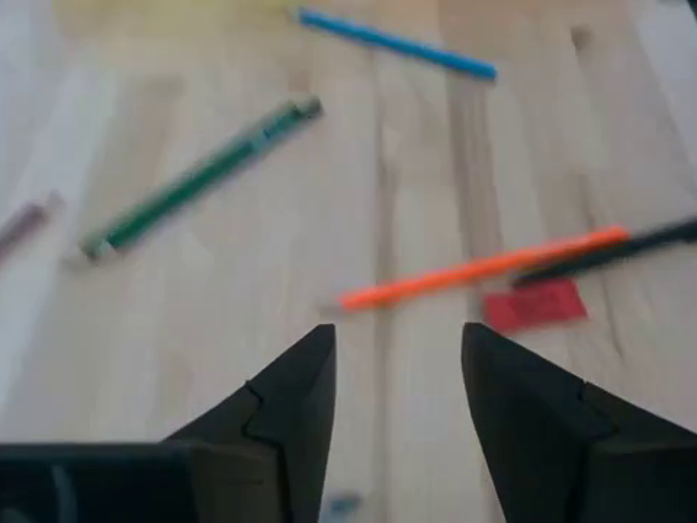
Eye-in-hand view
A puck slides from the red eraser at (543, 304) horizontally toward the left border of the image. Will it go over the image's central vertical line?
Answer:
yes
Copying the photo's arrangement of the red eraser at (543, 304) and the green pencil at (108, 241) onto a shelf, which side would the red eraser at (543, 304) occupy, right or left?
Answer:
right
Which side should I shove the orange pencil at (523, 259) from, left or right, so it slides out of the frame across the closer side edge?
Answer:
left
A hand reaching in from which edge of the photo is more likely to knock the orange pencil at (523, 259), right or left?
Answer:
right
